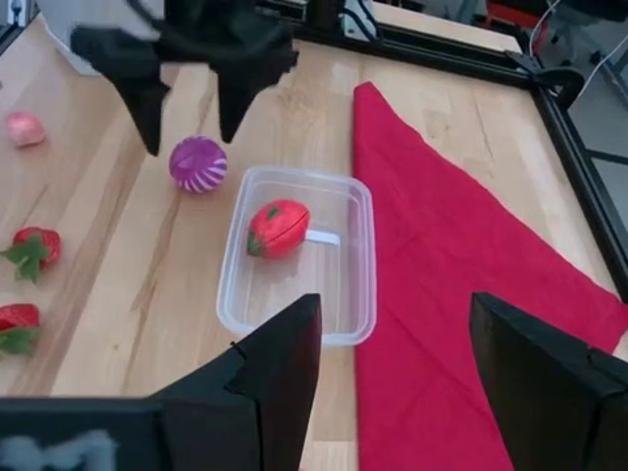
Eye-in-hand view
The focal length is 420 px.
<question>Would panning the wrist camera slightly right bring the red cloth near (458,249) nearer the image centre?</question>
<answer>yes</answer>
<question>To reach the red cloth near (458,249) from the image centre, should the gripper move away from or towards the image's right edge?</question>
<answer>towards</answer>
